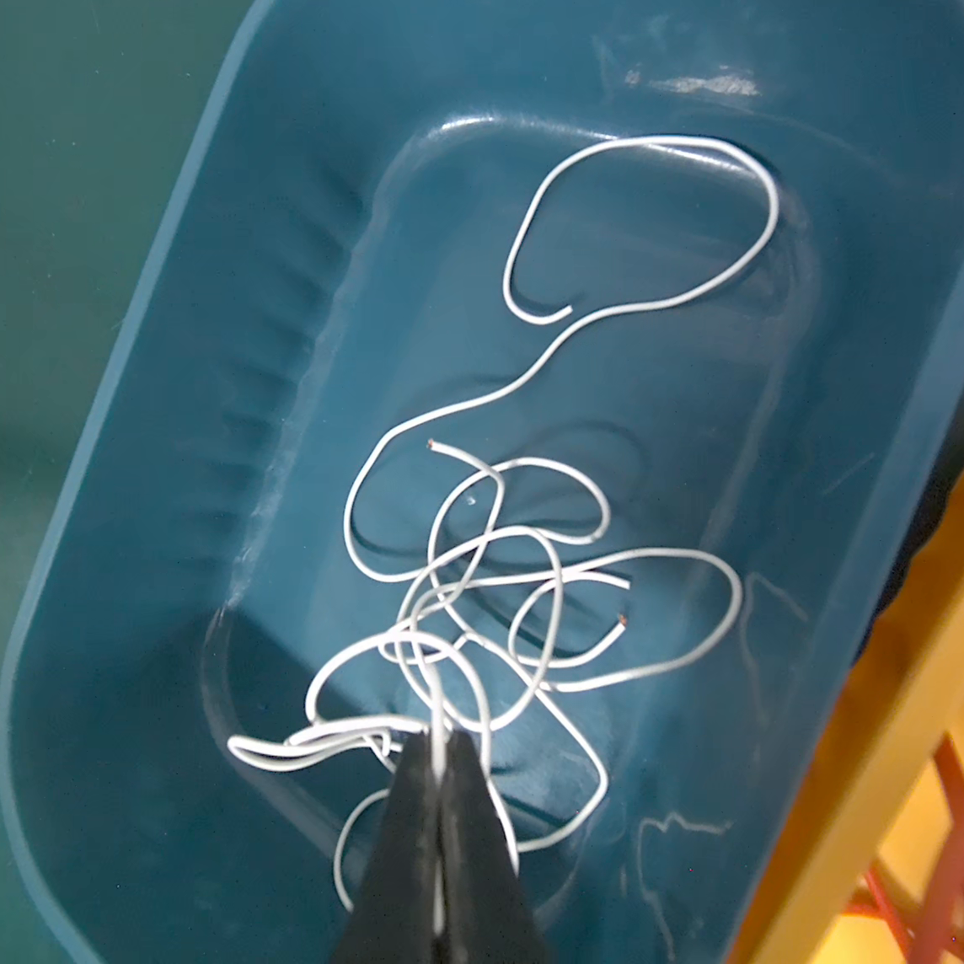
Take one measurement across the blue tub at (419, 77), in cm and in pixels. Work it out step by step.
Real size ≈ 16.6 cm
Opposite edges: (131, 306), (878, 590)
Size in the image = √((878 - 131)² + (590 - 306)²) = 799 px
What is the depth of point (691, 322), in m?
0.160
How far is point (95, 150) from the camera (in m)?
0.269
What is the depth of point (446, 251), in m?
0.190
